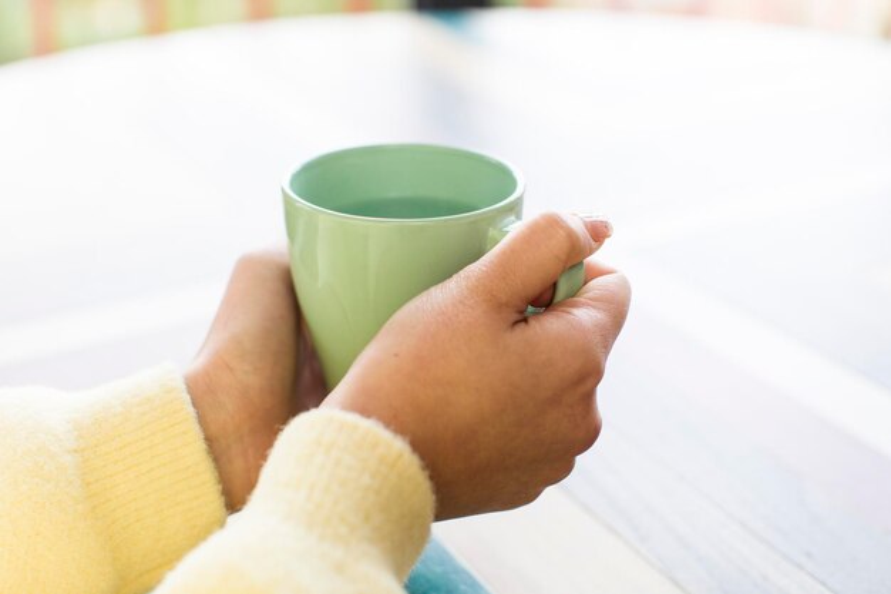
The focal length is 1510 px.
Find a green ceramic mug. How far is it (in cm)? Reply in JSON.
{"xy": [390, 235], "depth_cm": 50.0}
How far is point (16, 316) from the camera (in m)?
0.691
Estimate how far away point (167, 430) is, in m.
0.550
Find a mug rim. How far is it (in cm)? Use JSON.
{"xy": [402, 146], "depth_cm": 56.9}
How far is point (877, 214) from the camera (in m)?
0.780
